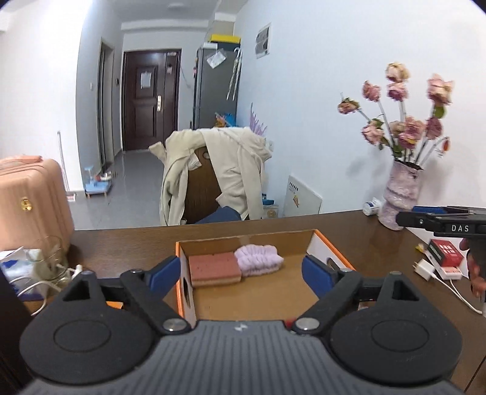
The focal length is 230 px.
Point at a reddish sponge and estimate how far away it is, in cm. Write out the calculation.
Location: (213, 268)
Endpoints: (189, 272), (239, 267)
Size in pixels = sqrt((239 - 189)^2 + (272 - 267)^2) = 50 px
True size: about 10.1 cm
Depth = focal length * true size / size in pixels = 230 * 10.1 / 50 = 46.5 cm
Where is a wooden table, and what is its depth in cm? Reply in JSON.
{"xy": [364, 242], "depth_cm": 60.7}
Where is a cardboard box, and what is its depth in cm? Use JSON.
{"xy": [330, 248], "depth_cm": 46.7}
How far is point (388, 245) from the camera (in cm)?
60.0
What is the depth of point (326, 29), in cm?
97.2
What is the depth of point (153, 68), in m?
3.599
